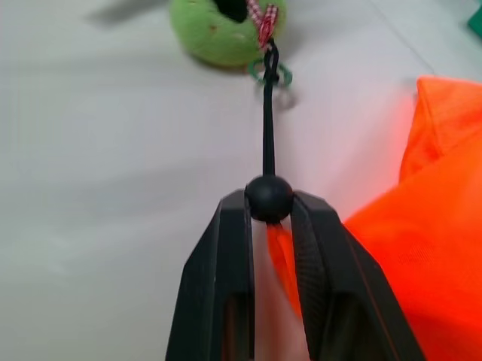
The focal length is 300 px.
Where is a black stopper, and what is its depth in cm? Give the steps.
Position in the image: (268, 192)
Opposite edges: (269, 175), (269, 222)
Apparent span = 222 - 175 = 47 px
True span: about 1.6 cm
Depth = focal length * true span / apparent span = 300 * 1.6 / 47 = 10.2 cm
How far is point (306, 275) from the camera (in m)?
0.076
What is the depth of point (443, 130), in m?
0.153
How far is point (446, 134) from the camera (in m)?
0.152
